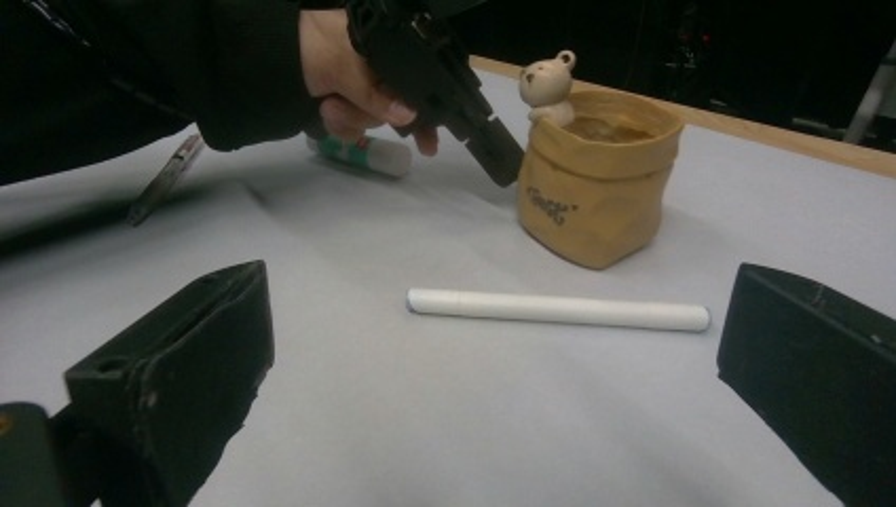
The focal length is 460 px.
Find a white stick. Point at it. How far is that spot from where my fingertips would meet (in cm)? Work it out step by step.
Where the fingertips would meet: pixel (483, 288), depth ≈ 11.2 cm
White stick: pixel (558, 309), depth ≈ 22.2 cm
Forward = object depth - fingertip depth = 22.2 - 11.2 = 11.0 cm
Right of the fingertips ≈ 4.5 cm
Down from the fingertips ≈ 1.8 cm
Straight-line distance = sqrt(forward^2 + right^2 + down^2) = sqrt(11.0^2 + 4.5^2 + 1.8^2) = 12.0 cm
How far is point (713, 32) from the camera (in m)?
1.709
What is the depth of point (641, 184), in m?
0.227
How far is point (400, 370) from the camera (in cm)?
20.9
